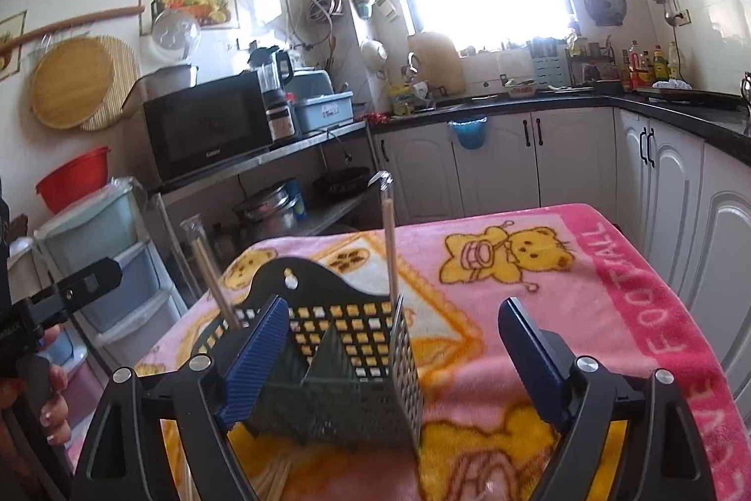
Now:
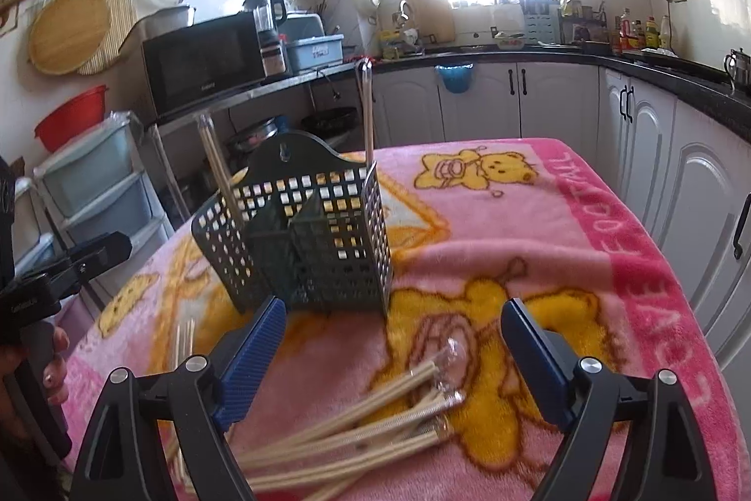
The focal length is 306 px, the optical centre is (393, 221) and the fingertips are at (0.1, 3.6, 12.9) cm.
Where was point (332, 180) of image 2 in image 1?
[349, 313]
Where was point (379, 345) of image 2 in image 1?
[411, 487]
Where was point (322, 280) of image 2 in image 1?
[344, 420]
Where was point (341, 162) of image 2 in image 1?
[360, 294]
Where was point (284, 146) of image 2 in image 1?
[289, 272]
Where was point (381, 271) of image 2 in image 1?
[409, 405]
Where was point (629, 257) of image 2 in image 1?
[677, 356]
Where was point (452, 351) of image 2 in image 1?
[490, 496]
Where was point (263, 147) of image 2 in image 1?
[265, 270]
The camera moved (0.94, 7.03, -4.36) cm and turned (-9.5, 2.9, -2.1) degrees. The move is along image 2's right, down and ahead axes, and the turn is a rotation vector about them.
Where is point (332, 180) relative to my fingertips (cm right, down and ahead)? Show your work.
In image 1: (349, 313)
Lens distortion: small
With the camera's turn undone = (349, 313) rotated by (9.5, -2.9, 2.1) degrees = (332, 259)
Disparity in y = 259 - 180 = 79 px
Pixels from centre = 259 - 221 = 38 px
Depth = (focal length · move down - pixels from centre · move ahead) / disparity = (306 · 7.03 - 38 · (-4.36)) / 79 = (2151.18 - (-165.68)) / 79 = 2316.86 / 79 = 29.3 cm
Right of the camera ≈ -6.0 cm
Down from the camera ≈ -4.0 cm
From the fingertips = (right, down, depth) - fingertips = (-6.0, -4.0, 29.3) - (0.1, 3.6, 12.9) = (-6.1, -7.6, 16.4) cm
Would closing now pinch that exact spot? no
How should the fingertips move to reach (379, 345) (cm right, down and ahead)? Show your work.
In image 1: (411, 487)
Lens distortion: too large to triangulate
Estimated depth ≈ 24.1 cm
Right of the camera ≈ -1.2 cm
Down from the camera ≈ 10.4 cm
From the fingertips = (right, down, depth) - fingertips = (-1.2, 10.4, 24.1) - (0.1, 3.6, 12.9) = (-1.3, 6.8, 11.2) cm
Would closing now pinch that exact spot? no
